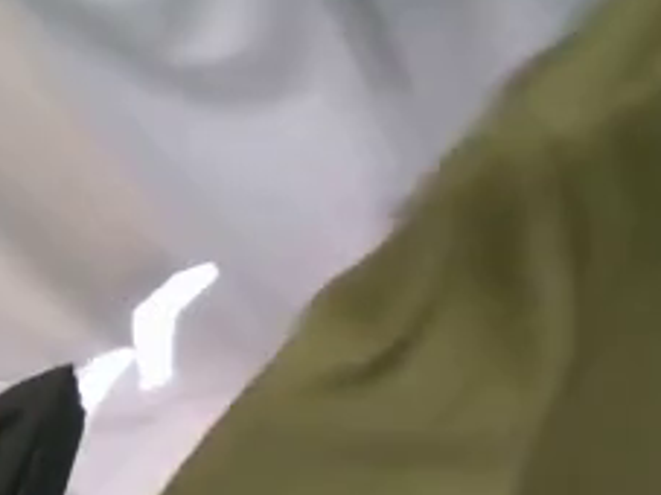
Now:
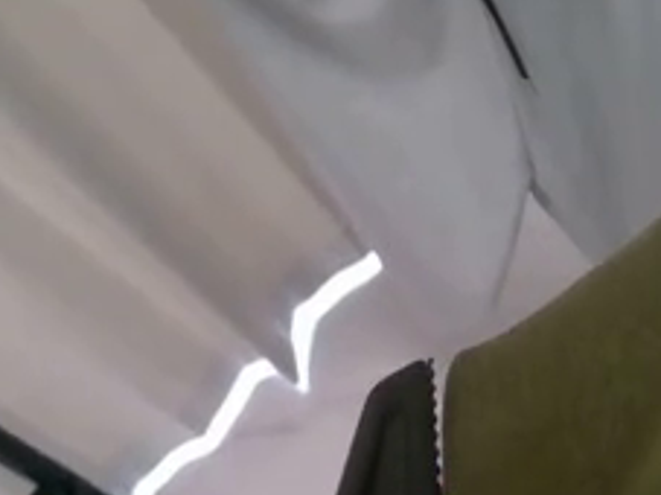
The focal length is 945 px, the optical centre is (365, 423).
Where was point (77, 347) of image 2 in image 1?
out of view
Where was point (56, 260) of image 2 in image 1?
out of view
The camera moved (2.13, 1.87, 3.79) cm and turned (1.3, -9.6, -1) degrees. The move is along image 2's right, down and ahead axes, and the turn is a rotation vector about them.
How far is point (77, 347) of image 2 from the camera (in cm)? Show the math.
Same point in image 1: out of view, so can't triangulate
Depth ≈ 140.0 cm
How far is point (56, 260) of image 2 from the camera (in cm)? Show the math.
Same point in image 1: out of view, so can't triangulate
Depth ≈ 131.0 cm
